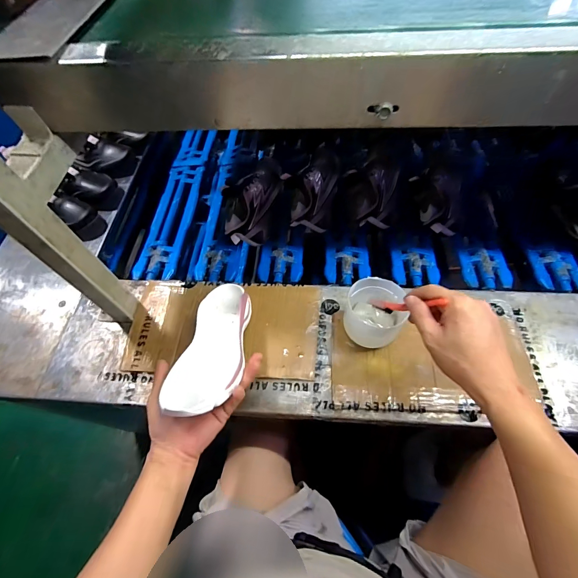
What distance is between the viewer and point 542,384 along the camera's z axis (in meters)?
0.500

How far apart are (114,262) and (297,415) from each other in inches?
20.92

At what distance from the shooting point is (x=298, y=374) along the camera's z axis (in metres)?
0.530

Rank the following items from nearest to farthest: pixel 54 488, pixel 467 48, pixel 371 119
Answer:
pixel 467 48
pixel 371 119
pixel 54 488

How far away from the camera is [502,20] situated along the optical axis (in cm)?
32.7

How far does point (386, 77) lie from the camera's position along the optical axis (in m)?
0.327

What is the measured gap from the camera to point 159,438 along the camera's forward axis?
416mm

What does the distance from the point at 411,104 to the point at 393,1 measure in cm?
13.8

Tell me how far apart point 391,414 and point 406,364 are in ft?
0.278

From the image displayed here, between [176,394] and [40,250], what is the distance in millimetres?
258

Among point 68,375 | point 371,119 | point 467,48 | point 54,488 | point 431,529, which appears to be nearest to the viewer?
point 467,48

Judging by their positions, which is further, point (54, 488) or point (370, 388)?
point (54, 488)

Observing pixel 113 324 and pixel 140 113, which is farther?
pixel 113 324

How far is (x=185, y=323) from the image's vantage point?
0.586 meters

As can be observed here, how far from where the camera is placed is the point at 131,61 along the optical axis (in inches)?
13.12

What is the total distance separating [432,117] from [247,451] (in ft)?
1.995

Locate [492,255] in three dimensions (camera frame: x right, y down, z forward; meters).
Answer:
(0.421, -0.069, 0.660)

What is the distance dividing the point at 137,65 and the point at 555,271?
76.8 centimetres

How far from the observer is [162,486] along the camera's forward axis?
393 mm

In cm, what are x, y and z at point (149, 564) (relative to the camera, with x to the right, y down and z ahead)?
(-15.1, 29.8, 35.3)

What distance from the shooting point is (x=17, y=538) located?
1.058 m

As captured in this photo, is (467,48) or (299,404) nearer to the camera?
(467,48)

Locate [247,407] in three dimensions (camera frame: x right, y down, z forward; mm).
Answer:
(-66, 188, 513)
